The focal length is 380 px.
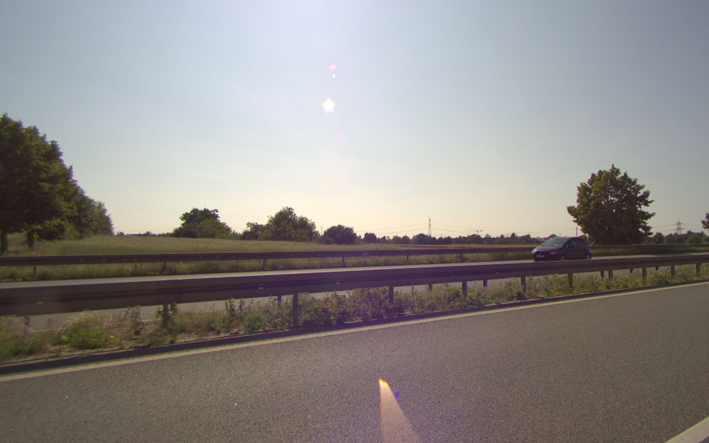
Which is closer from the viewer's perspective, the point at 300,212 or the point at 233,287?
the point at 233,287

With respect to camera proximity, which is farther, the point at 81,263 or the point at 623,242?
the point at 623,242

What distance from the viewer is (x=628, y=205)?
3492cm

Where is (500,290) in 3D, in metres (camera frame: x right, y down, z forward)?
(3.38, 1.54, 8.78)

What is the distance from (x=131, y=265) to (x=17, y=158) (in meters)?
12.8

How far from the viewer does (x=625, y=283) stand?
36.2 feet

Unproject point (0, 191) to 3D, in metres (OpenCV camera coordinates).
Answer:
(-19.56, -1.57, 21.38)

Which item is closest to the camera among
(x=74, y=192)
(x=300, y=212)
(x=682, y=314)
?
(x=682, y=314)

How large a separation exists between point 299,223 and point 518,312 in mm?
50561

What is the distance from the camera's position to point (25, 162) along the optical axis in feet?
68.6

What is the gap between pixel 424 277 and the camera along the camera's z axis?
7.52m

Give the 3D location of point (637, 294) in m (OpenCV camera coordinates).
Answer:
(6.59, 1.63, 8.75)

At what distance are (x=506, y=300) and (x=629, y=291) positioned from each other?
143 inches

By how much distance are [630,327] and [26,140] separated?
28.0m

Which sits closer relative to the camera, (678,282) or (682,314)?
(682,314)

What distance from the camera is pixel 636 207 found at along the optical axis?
37662mm

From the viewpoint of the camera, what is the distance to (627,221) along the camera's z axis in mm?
34892

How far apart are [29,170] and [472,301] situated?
80.9 feet

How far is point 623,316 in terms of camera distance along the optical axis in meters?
6.49

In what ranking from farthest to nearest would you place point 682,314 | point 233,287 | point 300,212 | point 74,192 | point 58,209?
1. point 300,212
2. point 74,192
3. point 58,209
4. point 682,314
5. point 233,287

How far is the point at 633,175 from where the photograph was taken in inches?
1484

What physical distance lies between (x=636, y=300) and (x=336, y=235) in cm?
3871

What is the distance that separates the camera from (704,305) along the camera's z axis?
7.57m
